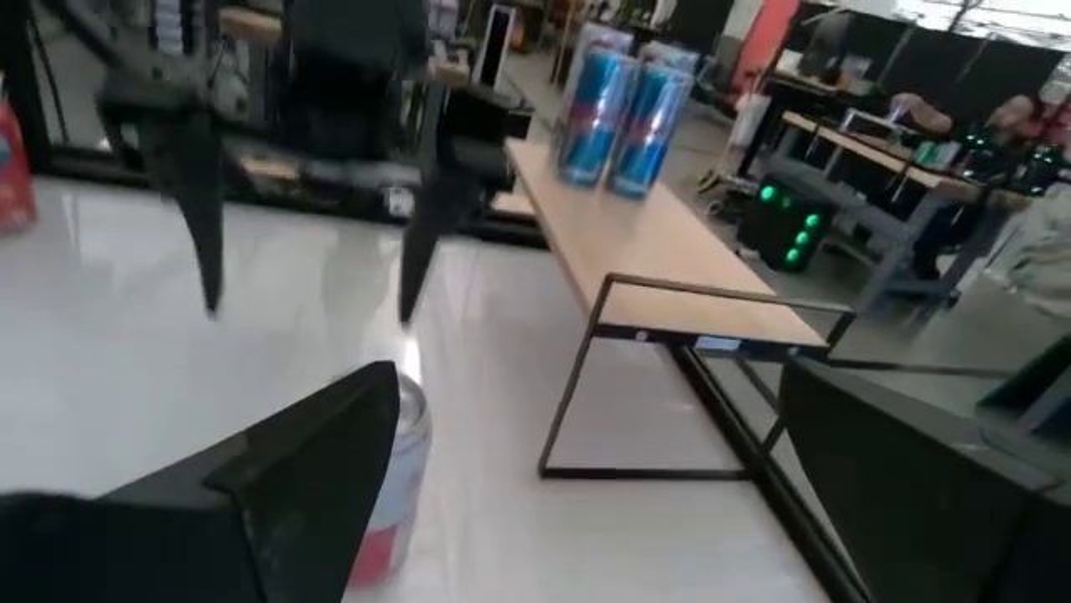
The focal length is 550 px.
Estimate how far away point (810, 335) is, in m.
0.416
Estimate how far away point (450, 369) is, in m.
0.506
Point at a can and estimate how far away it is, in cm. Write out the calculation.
Location: (599, 99)
Edges: (569, 109), (620, 126)
Size in the image = √((620 − 569)² + (126 − 109)²) = 54 px
Actual size ≈ 5.7 cm
Depth = focal length × actual size ÷ size in the image = 550 × 5.7 ÷ 54 = 58.1 cm
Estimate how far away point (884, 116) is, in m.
3.329
